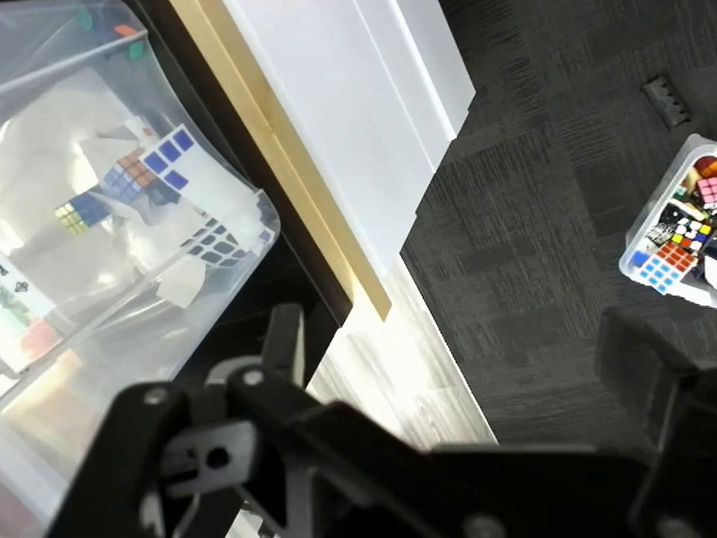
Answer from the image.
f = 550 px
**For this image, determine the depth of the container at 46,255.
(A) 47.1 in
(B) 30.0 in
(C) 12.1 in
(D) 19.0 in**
C

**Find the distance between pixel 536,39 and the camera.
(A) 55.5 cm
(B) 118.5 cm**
B

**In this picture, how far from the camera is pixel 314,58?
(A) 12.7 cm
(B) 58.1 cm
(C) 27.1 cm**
B

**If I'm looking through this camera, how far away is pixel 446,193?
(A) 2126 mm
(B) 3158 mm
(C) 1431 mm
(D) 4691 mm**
C

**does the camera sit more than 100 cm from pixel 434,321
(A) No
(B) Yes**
B

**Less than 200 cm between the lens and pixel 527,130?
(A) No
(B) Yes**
B

